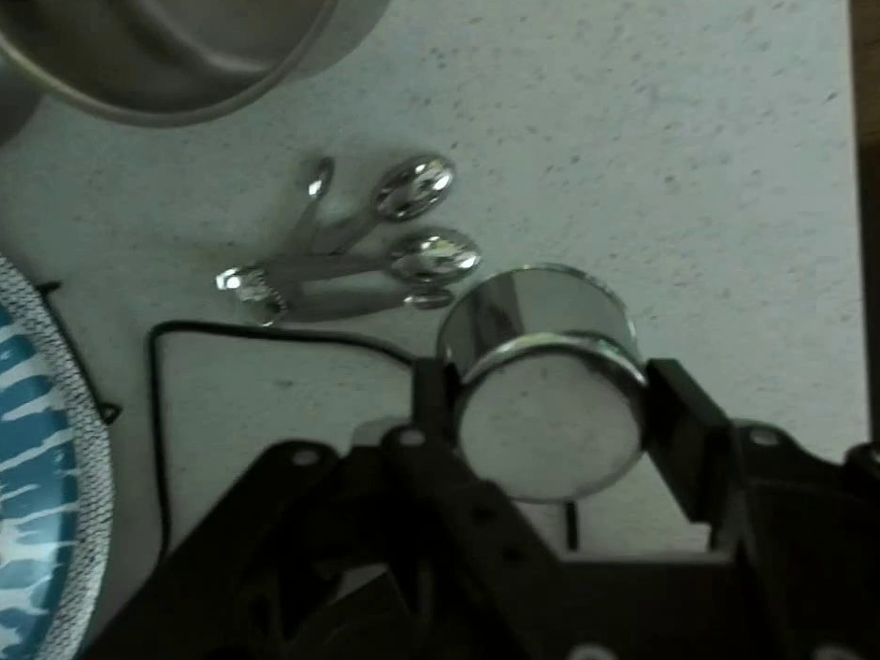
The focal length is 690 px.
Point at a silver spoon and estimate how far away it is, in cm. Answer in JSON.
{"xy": [414, 186], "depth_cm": 34.9}
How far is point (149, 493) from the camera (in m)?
0.492
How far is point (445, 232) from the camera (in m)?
0.356
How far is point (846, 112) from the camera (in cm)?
29.5
